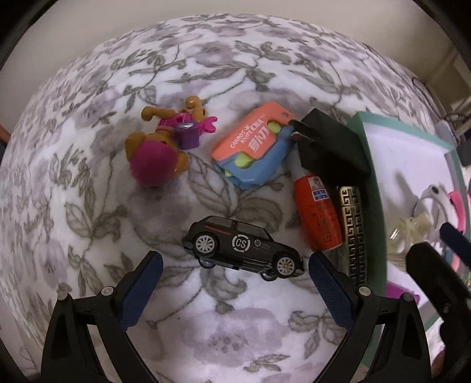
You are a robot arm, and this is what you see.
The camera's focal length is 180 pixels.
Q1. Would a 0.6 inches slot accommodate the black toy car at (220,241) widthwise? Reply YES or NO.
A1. NO

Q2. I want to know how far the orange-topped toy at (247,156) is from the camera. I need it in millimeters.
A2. approximately 115 millimeters

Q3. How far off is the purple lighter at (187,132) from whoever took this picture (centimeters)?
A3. approximately 11 centimeters

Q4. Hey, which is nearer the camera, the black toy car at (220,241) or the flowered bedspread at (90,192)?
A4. the black toy car

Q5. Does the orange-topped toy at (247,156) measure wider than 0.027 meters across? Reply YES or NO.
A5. YES

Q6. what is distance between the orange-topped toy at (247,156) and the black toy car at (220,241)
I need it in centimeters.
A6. approximately 6 centimeters

